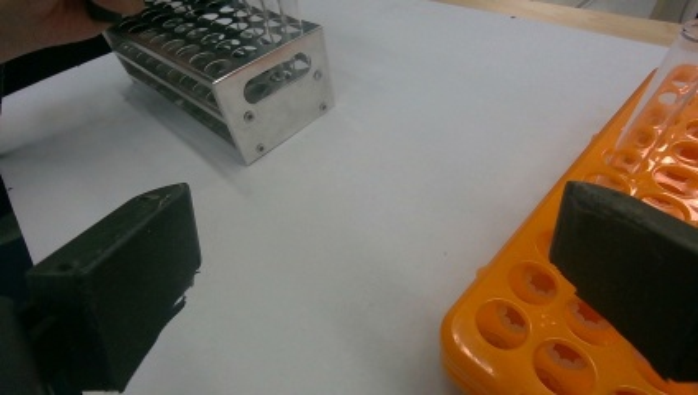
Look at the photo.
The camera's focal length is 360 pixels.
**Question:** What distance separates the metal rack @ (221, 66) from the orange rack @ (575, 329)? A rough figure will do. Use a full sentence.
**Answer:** The 3D distance between the metal rack @ (221, 66) and the orange rack @ (575, 329) comes to 25 cm.

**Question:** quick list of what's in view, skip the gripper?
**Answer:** two tube racks, clear tubes, part of a hand, white tabletop

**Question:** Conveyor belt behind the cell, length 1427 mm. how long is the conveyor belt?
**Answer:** The conveyor belt is 1427 mm long.

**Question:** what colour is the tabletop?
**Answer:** The tabletop is white.

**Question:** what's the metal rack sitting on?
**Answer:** The metal rack is on the white tabletop.

